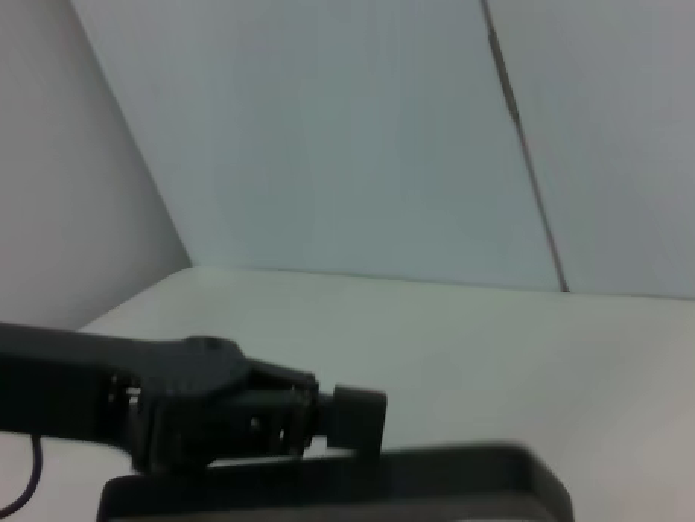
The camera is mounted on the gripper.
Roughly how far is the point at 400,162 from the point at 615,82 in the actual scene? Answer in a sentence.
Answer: The distance from the point at 400,162 to the point at 615,82 is 15.9 centimetres.
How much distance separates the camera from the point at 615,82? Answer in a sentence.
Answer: From the viewpoint of this photo, the point at 615,82 is 43.6 centimetres away.
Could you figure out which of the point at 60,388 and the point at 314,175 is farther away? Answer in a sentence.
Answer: Between the point at 60,388 and the point at 314,175, the greater distance from the camera belongs to the point at 314,175.
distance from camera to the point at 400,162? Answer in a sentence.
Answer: The camera is separated from the point at 400,162 by 56.2 centimetres.
